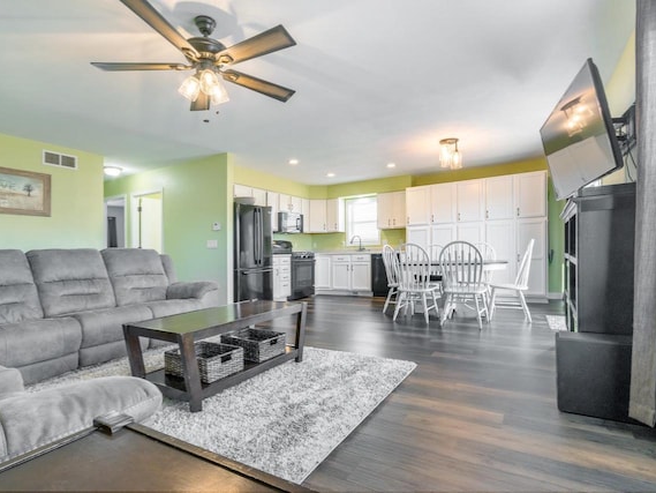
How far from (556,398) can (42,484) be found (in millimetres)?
2383

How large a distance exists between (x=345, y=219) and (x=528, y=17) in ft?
19.0

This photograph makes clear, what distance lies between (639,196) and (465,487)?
5.15ft

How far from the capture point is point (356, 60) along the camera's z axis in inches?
106

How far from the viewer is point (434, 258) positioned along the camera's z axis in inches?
240

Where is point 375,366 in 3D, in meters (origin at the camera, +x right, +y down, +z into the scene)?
(0.36, 0.92, 2.56)

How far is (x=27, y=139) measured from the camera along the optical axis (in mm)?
4520

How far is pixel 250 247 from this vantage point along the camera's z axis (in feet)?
17.8

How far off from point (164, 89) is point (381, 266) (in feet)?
15.6

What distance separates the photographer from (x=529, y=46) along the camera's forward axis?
2537 mm

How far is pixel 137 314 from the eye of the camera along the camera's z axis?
292 cm

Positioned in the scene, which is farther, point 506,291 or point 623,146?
point 506,291

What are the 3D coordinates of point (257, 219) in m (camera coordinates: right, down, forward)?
(-1.16, -0.44, 5.54)

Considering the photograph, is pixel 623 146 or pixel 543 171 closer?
pixel 623 146

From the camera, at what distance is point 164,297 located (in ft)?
11.9

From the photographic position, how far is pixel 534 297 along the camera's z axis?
5521 mm

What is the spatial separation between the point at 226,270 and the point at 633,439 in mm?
4752

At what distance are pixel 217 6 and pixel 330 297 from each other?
5.42 metres

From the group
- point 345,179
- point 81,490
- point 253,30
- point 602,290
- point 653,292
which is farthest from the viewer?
point 345,179

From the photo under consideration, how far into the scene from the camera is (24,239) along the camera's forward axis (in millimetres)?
4527

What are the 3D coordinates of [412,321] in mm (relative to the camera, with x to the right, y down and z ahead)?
(1066, 950, 4240)

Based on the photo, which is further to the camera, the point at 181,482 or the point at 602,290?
the point at 602,290

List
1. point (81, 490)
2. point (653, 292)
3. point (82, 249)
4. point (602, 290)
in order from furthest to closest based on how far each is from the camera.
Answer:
point (82, 249), point (602, 290), point (653, 292), point (81, 490)
